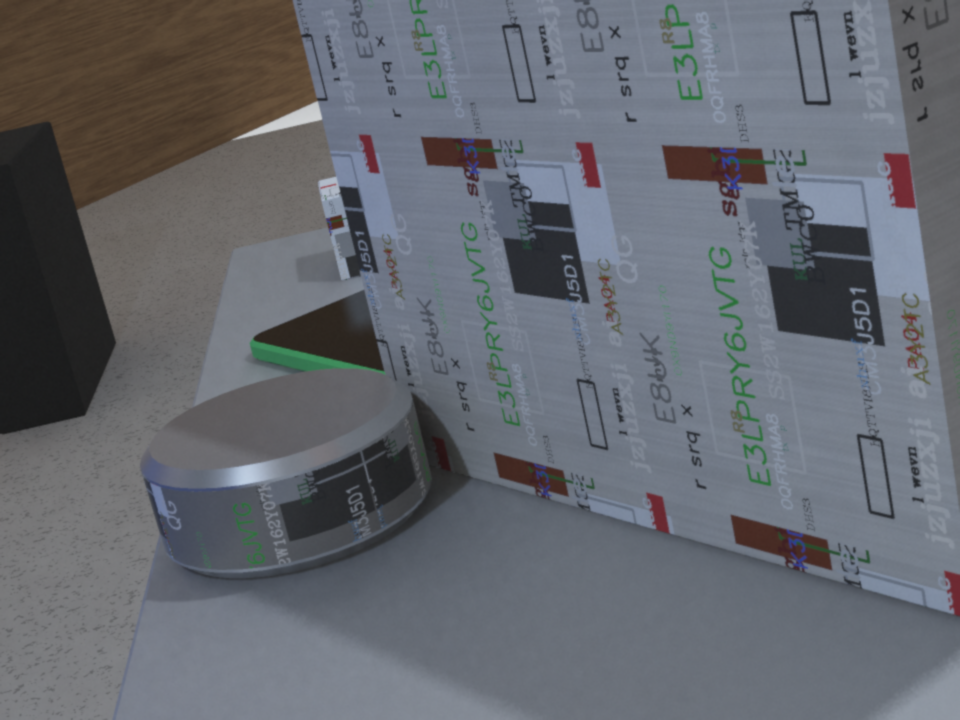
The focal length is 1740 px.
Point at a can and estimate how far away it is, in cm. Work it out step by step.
Pixel: (287, 473)
Opposite edges: (152, 507), (422, 440)
Size in the image = sqrt((422 - 152)^2 + (507 - 440)^2) = 278 px
Actual size ≈ 8.3 cm
Depth = focal length * actual size / size in the image = 1740 * 8.3 / 278 = 51.9 cm
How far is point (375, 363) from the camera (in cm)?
64.6
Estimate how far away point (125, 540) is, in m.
2.31
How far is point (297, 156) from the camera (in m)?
4.67
